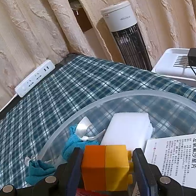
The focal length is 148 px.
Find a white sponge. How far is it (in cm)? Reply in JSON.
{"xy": [128, 126], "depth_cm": 15.8}
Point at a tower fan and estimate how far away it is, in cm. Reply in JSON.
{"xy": [126, 32], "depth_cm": 50.2}
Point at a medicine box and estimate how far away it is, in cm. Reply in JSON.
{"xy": [183, 157], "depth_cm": 10.8}
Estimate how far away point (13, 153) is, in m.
0.274
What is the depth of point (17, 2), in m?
0.342
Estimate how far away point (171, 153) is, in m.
0.119
